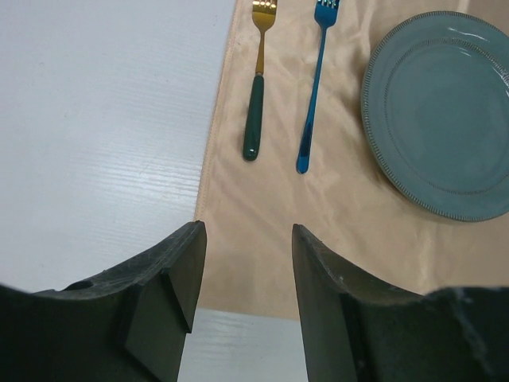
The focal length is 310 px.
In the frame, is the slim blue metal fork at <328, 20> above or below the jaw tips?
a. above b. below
a.

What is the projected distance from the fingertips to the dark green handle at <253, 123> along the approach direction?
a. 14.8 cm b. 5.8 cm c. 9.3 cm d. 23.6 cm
a.

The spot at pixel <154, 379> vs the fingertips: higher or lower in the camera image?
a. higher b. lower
b.

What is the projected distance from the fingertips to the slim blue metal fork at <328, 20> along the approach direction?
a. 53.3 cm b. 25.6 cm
b.

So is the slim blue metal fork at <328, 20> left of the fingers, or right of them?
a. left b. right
b.

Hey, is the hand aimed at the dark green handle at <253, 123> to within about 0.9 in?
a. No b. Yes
a.

